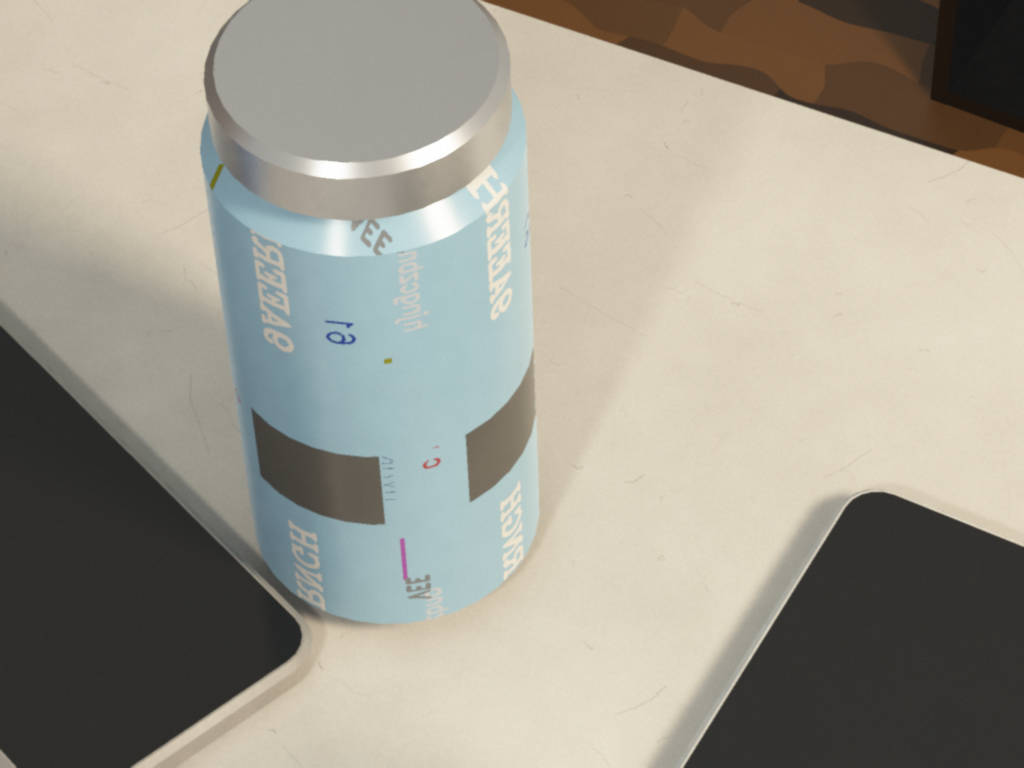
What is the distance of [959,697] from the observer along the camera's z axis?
2.183ft

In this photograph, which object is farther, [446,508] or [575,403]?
[575,403]

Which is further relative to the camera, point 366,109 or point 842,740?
point 842,740

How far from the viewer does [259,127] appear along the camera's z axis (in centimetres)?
59.2

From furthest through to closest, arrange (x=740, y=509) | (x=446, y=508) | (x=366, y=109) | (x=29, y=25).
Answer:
(x=29, y=25) → (x=740, y=509) → (x=446, y=508) → (x=366, y=109)

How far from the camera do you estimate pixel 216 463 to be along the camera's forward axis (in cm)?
72.2

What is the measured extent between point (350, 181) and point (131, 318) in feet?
0.578

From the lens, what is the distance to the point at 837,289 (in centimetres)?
75.1

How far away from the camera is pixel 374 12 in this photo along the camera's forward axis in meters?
0.611

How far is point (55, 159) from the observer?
0.786 meters

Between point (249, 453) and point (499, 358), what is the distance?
63 millimetres

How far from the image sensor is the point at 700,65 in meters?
2.166

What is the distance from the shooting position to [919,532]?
694 millimetres

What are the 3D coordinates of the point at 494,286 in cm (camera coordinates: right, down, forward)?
(-0.3, -1.9, 62.2)

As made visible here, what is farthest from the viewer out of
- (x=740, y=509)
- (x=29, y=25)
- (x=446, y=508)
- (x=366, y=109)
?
(x=29, y=25)

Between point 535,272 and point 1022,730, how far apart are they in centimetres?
16.9

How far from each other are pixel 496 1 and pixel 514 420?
5.174 feet

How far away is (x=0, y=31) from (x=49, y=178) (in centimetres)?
5.5

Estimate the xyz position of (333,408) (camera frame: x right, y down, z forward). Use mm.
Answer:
(-35, 5, 632)

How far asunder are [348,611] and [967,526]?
134mm

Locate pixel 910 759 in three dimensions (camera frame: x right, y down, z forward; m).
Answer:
(0.081, 0.076, 0.656)

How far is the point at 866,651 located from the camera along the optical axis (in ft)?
2.210

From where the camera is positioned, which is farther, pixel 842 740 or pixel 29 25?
pixel 29 25
